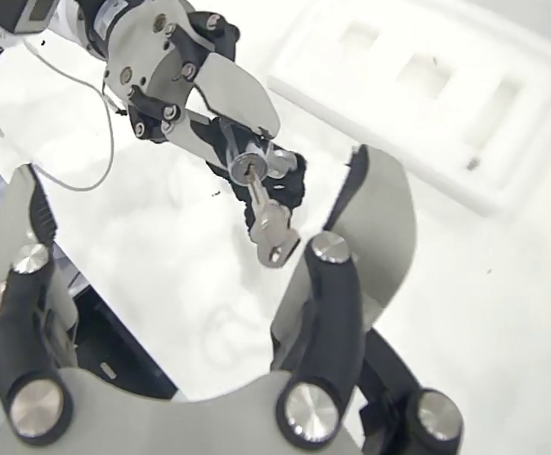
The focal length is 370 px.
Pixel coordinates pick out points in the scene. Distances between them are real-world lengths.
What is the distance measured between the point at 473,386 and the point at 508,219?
186 mm

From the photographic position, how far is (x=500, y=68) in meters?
0.45

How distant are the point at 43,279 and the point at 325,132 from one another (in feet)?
1.48

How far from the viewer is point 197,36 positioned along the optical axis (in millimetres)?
191

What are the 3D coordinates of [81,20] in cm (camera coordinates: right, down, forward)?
(-13.8, -14.9, 21.9)

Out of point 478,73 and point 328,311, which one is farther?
point 478,73

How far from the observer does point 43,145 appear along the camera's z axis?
49.9 centimetres

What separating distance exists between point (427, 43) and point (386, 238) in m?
0.46

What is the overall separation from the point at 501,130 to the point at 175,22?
40.3 cm

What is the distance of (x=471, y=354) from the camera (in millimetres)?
463

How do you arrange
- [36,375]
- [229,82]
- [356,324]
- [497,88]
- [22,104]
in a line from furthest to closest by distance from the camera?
[22,104] → [497,88] → [229,82] → [356,324] → [36,375]

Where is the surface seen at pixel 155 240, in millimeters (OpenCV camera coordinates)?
(-163, 20, 485)

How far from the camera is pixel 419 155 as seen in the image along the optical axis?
44.7 centimetres

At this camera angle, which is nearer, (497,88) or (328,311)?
(328,311)

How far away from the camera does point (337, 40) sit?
0.47 meters

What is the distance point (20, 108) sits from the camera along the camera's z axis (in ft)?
1.66

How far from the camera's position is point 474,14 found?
0.45 meters

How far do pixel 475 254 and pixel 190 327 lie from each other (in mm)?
346

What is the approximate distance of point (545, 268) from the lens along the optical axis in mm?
468

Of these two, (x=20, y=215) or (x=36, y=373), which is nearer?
(x=36, y=373)

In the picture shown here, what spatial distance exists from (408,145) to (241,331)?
0.30 metres

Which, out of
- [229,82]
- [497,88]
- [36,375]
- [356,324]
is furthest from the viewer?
[497,88]

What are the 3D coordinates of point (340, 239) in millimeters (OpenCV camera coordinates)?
(14, 2, 93)
